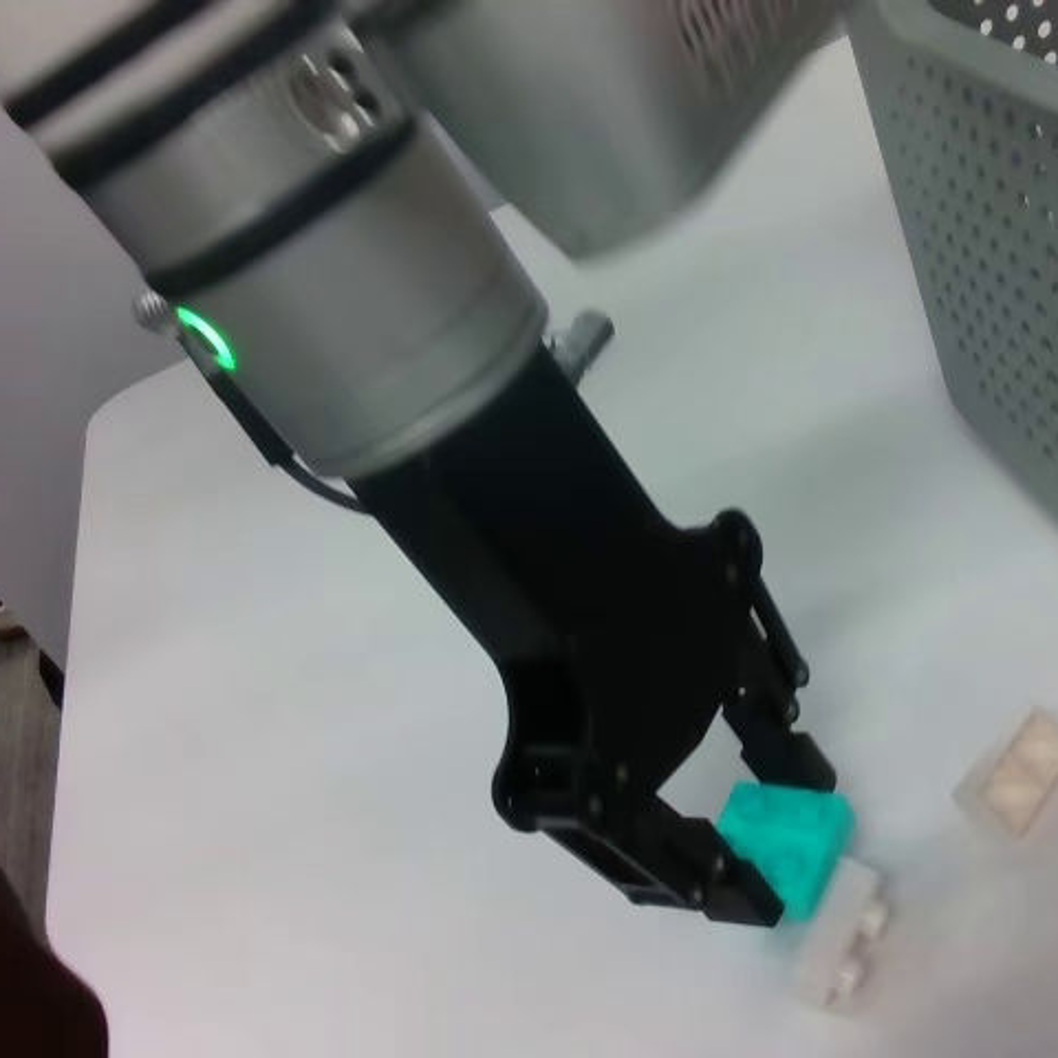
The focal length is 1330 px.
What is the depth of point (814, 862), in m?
0.329
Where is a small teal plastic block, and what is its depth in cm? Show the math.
Position in the image: (790, 832)
Endpoints: (724, 811), (834, 867)
Apparent size = √((834 − 724)² + (867 − 811)²) = 123 px
Actual size ≈ 3.3 cm
Depth = focal length × actual size / apparent size = 1330 × 3.3 / 123 = 35.7 cm
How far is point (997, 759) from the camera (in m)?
0.341
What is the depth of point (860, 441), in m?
0.466
